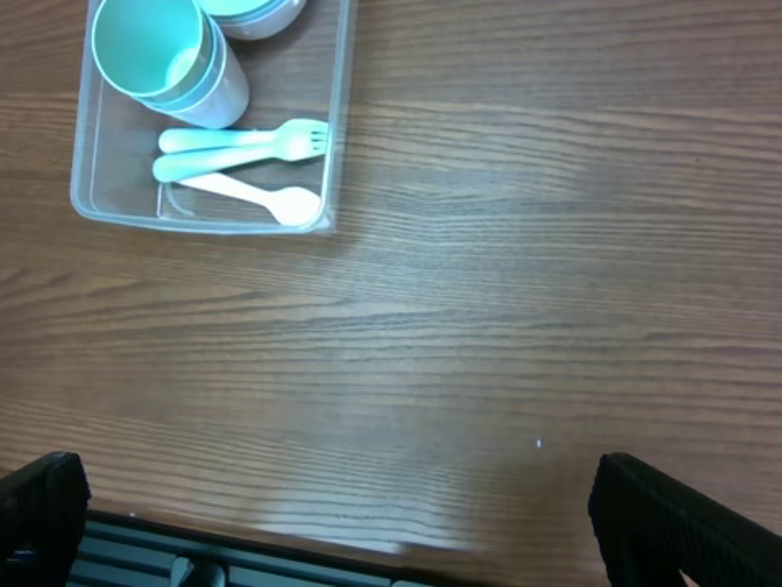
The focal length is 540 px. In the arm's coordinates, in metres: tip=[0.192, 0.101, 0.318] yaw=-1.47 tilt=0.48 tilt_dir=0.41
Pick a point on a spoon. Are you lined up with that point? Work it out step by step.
Spoon: at (293, 203)
Going straight down, the gripper lands at: (398, 346)
Offset right in the picture ≈ -0.084 m
Offset up in the picture ≈ 0.113 m
Picture right, in the arm's axes = (cos(yaw), sin(yaw)) = (cos(-1.47), sin(-1.47)) = (0.101, -0.995)
Picture up, in the arm's axes = (-sin(yaw), cos(yaw)) = (0.995, 0.101)
Move = offset right * picture right + offset up * picture up = -0.084 * (0.101, -0.995) + 0.113 * (0.995, 0.101) = (0.104, 0.095) m
Target = tip + move = (0.192, 0.101) + (0.104, 0.095) = (0.296, 0.196) m
Distance to move = sqrt(0.104^2 + 0.095^2) = 0.141 m
Lined up (within 0.02 m)? 0.141 >= 0.02, so no
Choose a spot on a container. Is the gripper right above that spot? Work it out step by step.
Container: at (296, 63)
Going straight down, the gripper lands at: (398, 346)
Offset right in the picture ≈ -0.087 m
Offset up in the picture ≈ 0.234 m
Picture right, in the arm's axes = (cos(yaw), sin(yaw)) = (cos(-1.47), sin(-1.47)) = (0.101, -0.995)
Picture up, in the arm's axes = (-sin(yaw), cos(yaw)) = (0.995, 0.101)
Move = offset right * picture right + offset up * picture up = -0.087 * (0.101, -0.995) + 0.234 * (0.995, 0.101) = (0.224, 0.110) m
Target = tip + move = (0.192, 0.101) + (0.224, 0.110) = (0.416, 0.211) m
Distance to move = sqrt(0.224^2 + 0.110^2) = 0.250 m
Lined up (within 0.02 m)? 0.250 >= 0.02, so no
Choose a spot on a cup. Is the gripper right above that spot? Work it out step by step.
Cup: at (165, 60)
Going straight down, the gripper lands at: (398, 346)
Offset right in the picture ≈ -0.167 m
Offset up in the picture ≈ 0.209 m
Picture right, in the arm's axes = (cos(yaw), sin(yaw)) = (cos(-1.47), sin(-1.47)) = (0.101, -0.995)
Picture up, in the arm's axes = (-sin(yaw), cos(yaw)) = (0.995, 0.101)
Move = offset right * picture right + offset up * picture up = -0.167 * (0.101, -0.995) + 0.209 * (0.995, 0.101) = (0.191, 0.187) m
Target = tip + move = (0.192, 0.101) + (0.191, 0.187) = (0.383, 0.288) m
Distance to move = sqrt(0.191^2 + 0.187^2) = 0.267 m
Lined up (within 0.02 m)? 0.267 >= 0.02, so no
